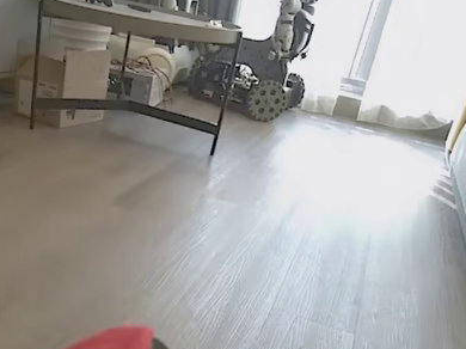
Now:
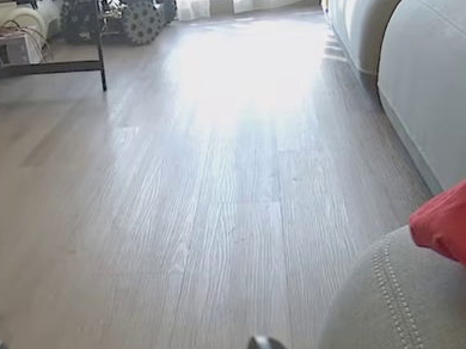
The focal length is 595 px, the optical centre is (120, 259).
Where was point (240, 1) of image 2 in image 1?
[366, 111]
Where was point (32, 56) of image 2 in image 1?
[153, 97]
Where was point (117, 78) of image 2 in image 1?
[227, 146]
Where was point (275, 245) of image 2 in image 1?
out of view
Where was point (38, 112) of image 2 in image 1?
[142, 154]
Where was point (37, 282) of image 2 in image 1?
[90, 333]
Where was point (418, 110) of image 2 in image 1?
out of view
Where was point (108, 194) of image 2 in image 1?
[184, 265]
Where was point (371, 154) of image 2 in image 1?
[460, 322]
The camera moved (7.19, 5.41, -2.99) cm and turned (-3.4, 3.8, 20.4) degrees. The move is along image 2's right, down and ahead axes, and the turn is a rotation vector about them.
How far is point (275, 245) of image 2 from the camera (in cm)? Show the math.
Match in image 1: out of view, so can't triangulate
Depth ~ 115.1 cm
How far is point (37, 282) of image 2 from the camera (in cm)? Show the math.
Match in image 1: (90, 333)
Lens distortion: small
Without the rotation = (90, 333) rotated by (3.4, -3.8, -20.4) degrees = (73, 311)
Shift in x = 73 - 37 = 36 px
Pixels from centre = 73 - 120 = -47 px
Depth = (focal length * move right - pixels from centre * move ahead) / shift = (595 * 7.19 - (-47) * (-2.99)) / 36 = (4278.05 - 140.53) / 36 = 4137.52 / 36 = 114.9 cm
